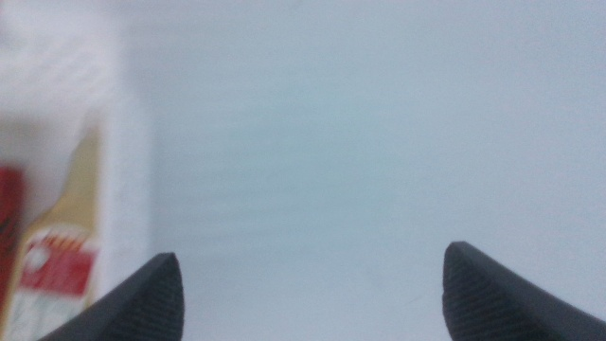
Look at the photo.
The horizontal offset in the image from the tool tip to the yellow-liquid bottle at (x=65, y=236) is 146 millimetres to the left.
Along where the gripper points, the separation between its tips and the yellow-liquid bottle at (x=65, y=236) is 127 millimetres.
